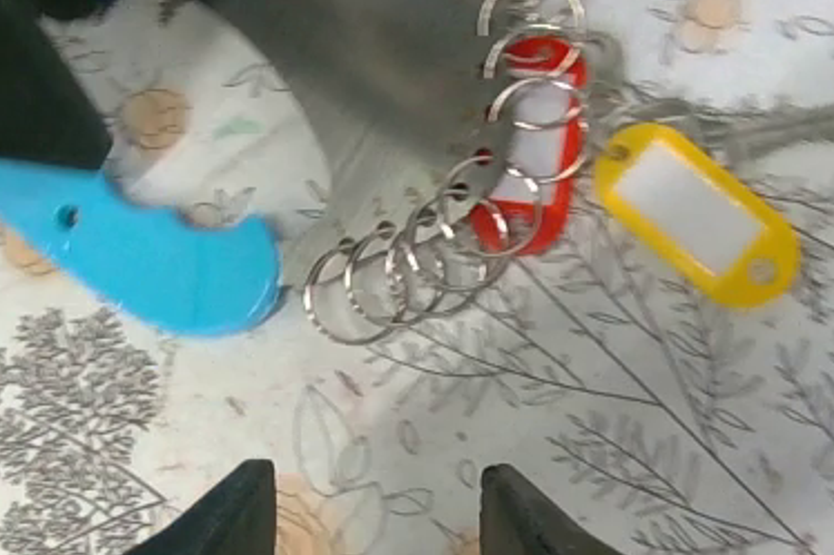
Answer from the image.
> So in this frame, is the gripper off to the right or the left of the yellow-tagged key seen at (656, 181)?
left
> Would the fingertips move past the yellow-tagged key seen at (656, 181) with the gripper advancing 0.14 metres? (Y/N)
Y
